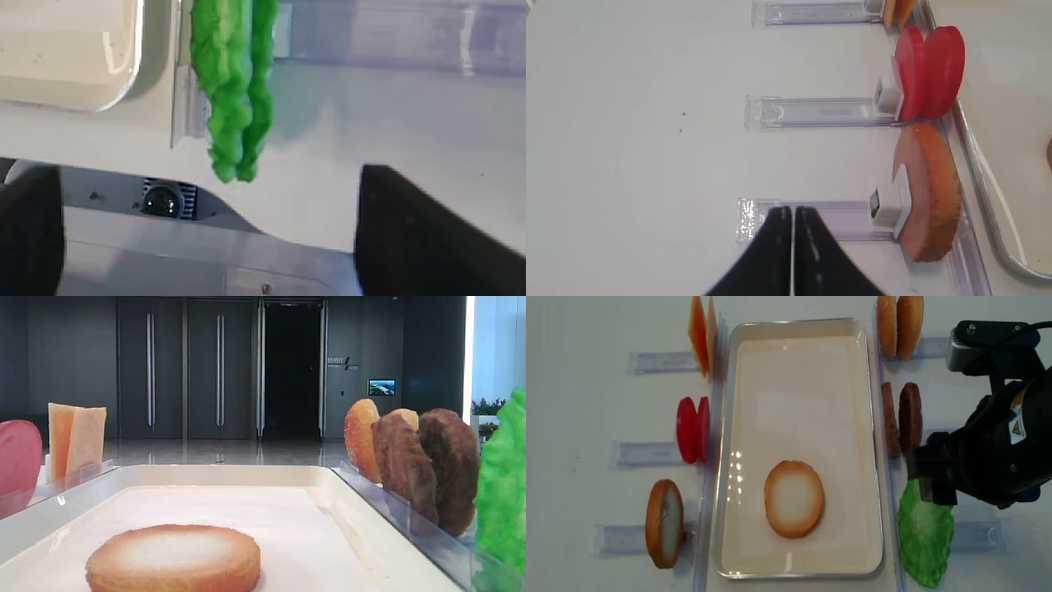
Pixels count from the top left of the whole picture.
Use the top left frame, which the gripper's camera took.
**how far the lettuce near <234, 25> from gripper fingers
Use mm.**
68 millimeters

